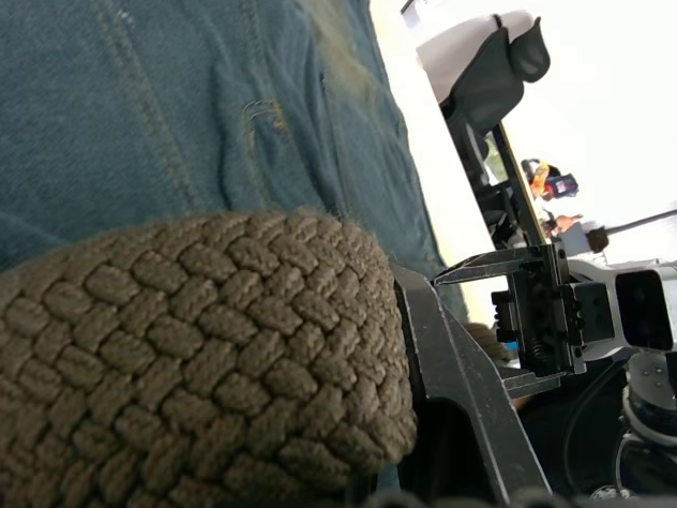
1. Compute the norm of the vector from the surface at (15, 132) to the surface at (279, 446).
4.5 in
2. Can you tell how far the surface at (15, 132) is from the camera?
4.4 in
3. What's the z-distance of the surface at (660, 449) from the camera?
11.8 in
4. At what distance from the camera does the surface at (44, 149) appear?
4.6 in
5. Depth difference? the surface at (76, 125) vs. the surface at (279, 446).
3.0 in
